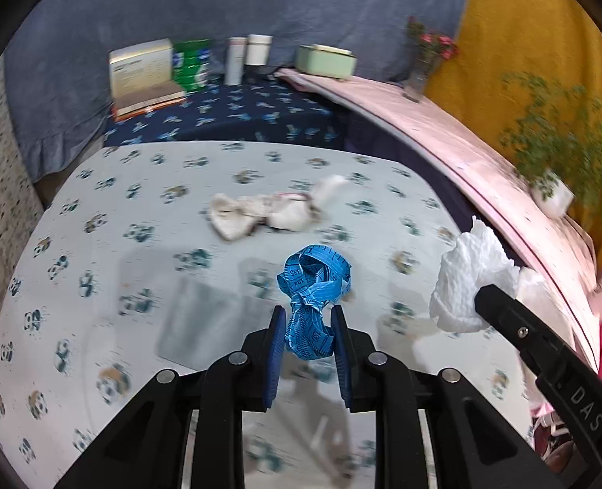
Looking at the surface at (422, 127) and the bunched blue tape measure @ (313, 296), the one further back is the surface at (422, 127).
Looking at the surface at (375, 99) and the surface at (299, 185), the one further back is the surface at (375, 99).
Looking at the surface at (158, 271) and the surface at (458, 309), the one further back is the surface at (158, 271).
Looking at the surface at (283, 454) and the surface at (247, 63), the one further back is the surface at (247, 63).
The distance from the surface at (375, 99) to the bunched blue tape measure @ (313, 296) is 0.786 metres.
